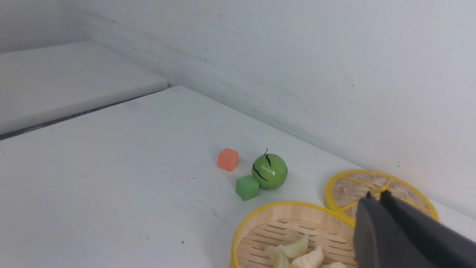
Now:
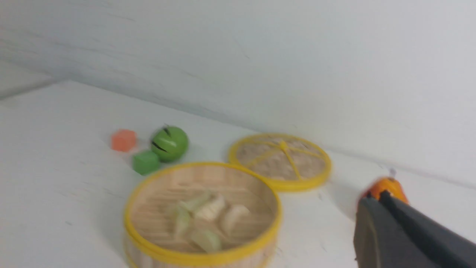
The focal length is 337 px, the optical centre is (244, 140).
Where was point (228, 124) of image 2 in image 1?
[326, 153]
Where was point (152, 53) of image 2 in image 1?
[260, 73]
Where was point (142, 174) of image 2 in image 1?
[244, 200]
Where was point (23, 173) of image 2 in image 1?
[145, 181]
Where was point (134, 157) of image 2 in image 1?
[237, 180]
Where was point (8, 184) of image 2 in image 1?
[133, 190]
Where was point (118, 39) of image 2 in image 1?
[231, 56]
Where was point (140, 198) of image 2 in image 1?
[244, 233]
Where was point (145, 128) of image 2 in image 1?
[247, 147]
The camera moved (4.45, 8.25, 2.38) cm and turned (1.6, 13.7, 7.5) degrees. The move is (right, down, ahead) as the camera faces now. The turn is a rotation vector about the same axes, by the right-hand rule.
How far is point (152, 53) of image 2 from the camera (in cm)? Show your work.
Same point in image 1: (260, 73)
Lens distortion: small
Corrected for the turn = (260, 73) rotated by (-1.6, -13.7, -7.5) degrees = (170, 85)
Disparity in y = 85 - 53 = 32 px
Pixels from centre = 85 - 140 = -55 px
Depth = (focal length * move down - pixels from centre * move ahead) / disparity = (337 * 8.25 - (-55) * 2.38) / 32 = (2780.25 - (-130.9)) / 32 = 2911.15 / 32 = 91.0 cm
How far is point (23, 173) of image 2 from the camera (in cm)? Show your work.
Same point in image 1: (145, 181)
Lens distortion: small
Corrected for the turn = (145, 181) rotated by (-1.6, -13.7, -7.5) degrees = (56, 215)
Disparity in y = 215 - 173 = 42 px
Pixels from centre = 215 - 140 = 75 px
Depth = (focal length * move down - pixels from centre * move ahead) / disparity = (337 * 8.25 - 75 * 2.38) / 42 = (2780.25 - 178.5) / 42 = 2601.75 / 42 = 61.9 cm
